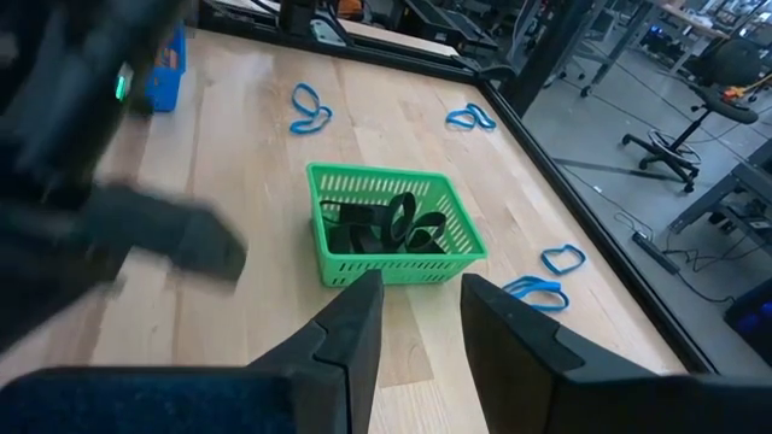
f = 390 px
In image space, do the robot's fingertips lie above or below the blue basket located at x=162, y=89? The robot's fingertips appear below the blue basket located at x=162, y=89 in the picture.
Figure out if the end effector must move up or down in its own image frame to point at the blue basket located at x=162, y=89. Up, in the camera frame.
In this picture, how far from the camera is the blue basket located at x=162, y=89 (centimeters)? Looks like 40.6 centimetres.
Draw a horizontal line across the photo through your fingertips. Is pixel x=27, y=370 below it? Yes.
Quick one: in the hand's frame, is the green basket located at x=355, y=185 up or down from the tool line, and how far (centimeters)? Go 4.8 centimetres down.
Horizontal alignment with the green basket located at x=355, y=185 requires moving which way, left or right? Pretty sure it's left.
